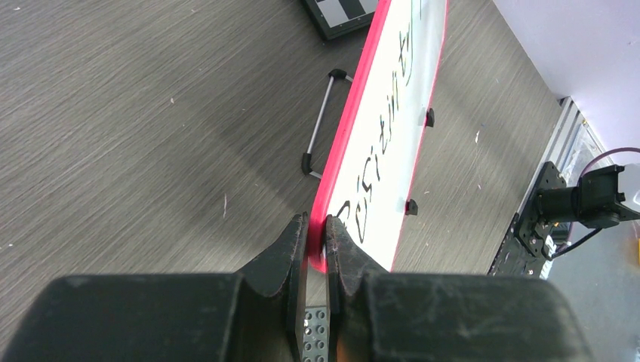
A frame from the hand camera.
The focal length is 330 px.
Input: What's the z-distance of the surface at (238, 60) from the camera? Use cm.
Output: 38 centimeters
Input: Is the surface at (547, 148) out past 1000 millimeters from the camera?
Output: no
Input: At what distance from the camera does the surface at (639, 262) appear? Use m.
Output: 0.78 meters
